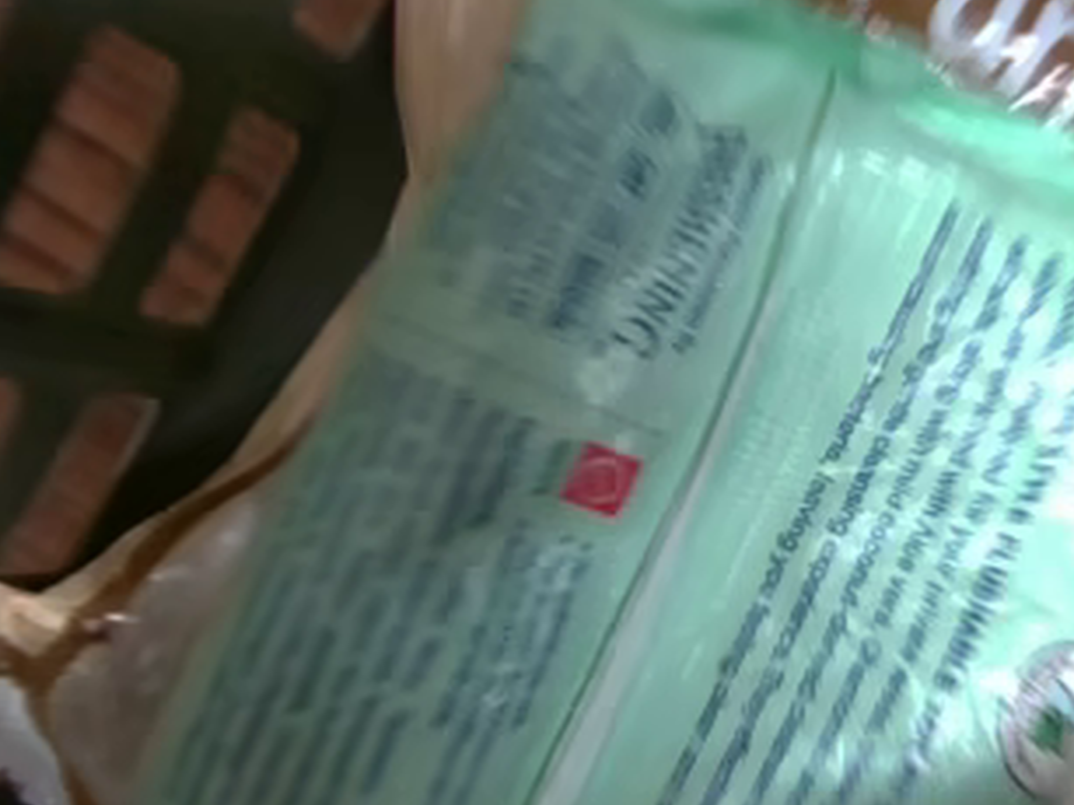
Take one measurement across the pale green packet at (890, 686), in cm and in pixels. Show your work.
Physical size ≈ 3.8 cm
Edges: (648, 575), (1064, 767)
Apparent size = √((1064 − 648)² + (767 − 575)²) = 458 px
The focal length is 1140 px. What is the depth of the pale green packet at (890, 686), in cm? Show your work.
Distance = focal length × physical size / apparent size = 1140 × 3.8 / 458 = 9.5 cm
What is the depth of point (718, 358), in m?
0.09
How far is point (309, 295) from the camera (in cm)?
15.6
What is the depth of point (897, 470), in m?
0.09
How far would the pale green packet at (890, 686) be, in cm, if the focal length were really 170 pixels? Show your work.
Distance = focal length × physical size / apparent size = 170 × 3.8 / 458 = 1.4 cm
